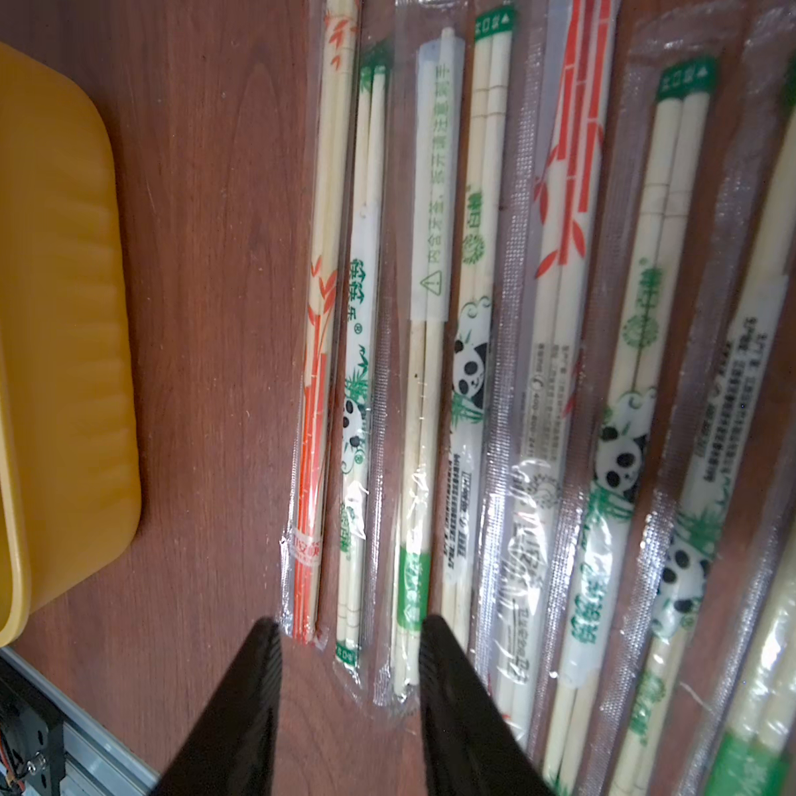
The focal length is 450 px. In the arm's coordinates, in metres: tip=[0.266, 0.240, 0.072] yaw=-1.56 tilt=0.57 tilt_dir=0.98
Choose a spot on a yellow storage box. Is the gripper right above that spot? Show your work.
Yellow storage box: pixel (70, 276)
Going straight down, the gripper lands at: (444, 538)
Gap right in the picture ≈ -0.147 m
Gap up in the picture ≈ 0.080 m
Picture right, in the arm's axes = (cos(yaw), sin(yaw)) = (cos(-1.56), sin(-1.56)) = (0.011, -1.000)
Picture up, in the arm's axes = (-sin(yaw), cos(yaw)) = (1.000, 0.011)
Move = gap right × picture right + gap up × picture up = -0.147 × (0.011, -1.000) + 0.080 × (1.000, 0.011) = (0.078, 0.148) m
New position = tip + move = (0.266, 0.240) + (0.078, 0.148) = (0.344, 0.388) m
Length of the move = √(0.078² + 0.148²) = 0.167 m
Lined up (within 0.02 m)? 0.167 ≥ 0.02, so no
